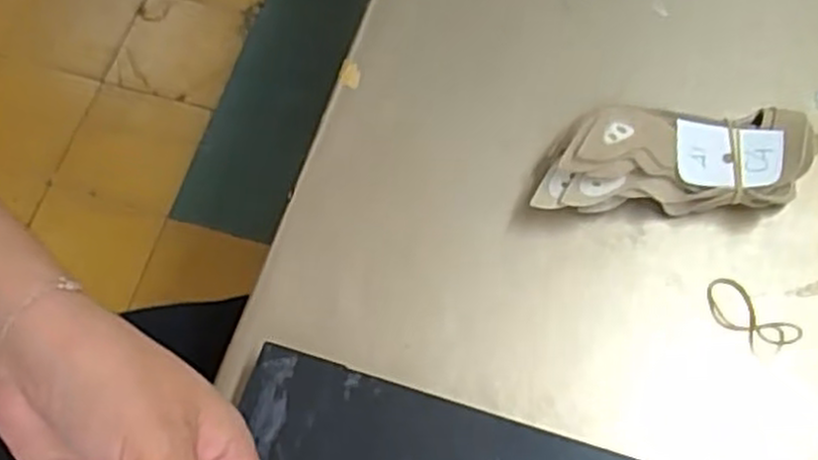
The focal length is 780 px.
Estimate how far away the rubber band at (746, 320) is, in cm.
39.7
